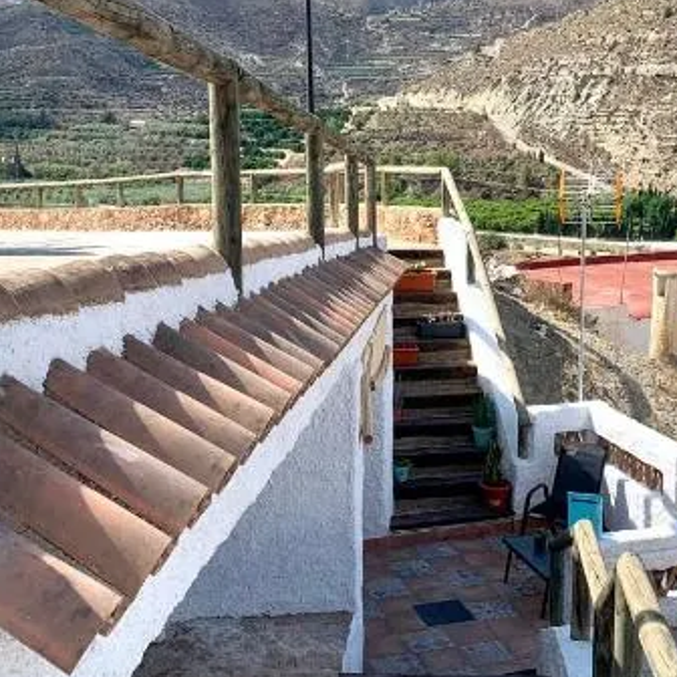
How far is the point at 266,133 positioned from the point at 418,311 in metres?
27.9

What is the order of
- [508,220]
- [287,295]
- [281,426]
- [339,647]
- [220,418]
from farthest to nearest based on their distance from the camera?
[508,220] → [339,647] → [287,295] → [281,426] → [220,418]

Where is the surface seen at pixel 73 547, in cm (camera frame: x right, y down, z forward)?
(-39, 31, 155)

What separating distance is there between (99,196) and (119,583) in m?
19.7

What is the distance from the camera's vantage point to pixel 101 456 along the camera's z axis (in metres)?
1.81

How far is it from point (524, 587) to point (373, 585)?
1167mm

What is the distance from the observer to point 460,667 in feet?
21.3

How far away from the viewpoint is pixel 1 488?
5.27 feet

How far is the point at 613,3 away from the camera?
6321cm

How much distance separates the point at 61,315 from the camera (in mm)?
2168

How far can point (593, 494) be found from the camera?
26.4 feet

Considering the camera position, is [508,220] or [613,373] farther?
[508,220]

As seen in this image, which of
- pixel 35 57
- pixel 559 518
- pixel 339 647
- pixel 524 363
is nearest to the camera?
pixel 339 647

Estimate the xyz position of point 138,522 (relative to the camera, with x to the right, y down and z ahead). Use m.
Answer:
(-0.32, 0.30, 1.65)

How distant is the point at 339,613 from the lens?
587 cm

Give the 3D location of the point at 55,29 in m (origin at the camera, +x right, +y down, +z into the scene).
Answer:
(-15.22, -16.70, 56.32)

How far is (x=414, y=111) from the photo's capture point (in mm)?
60308

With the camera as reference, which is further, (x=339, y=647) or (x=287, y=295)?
(x=339, y=647)

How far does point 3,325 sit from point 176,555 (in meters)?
0.58

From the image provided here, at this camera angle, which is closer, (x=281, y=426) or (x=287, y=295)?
(x=281, y=426)

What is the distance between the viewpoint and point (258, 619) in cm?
583

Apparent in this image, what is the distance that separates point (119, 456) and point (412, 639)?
5453mm

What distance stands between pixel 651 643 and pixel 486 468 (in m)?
6.45
